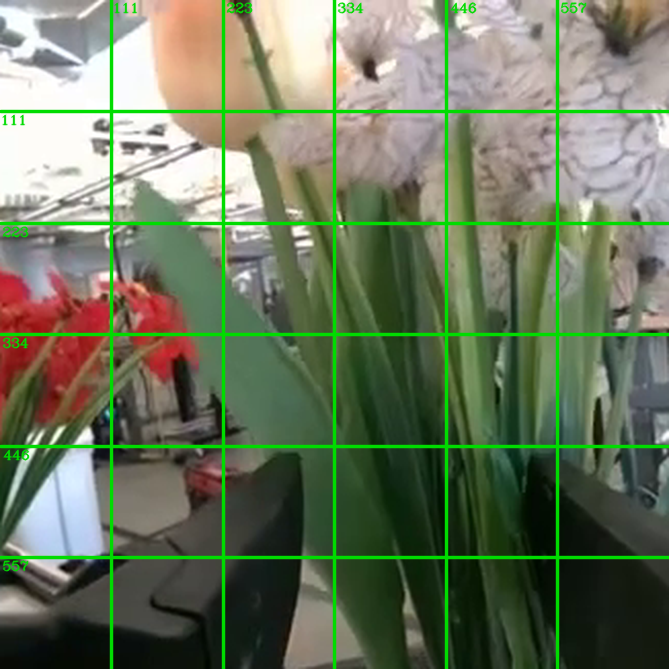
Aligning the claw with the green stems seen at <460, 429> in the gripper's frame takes 0.7 cm to the right and 0.7 cm up.
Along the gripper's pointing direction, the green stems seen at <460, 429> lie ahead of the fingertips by 0.5 cm.
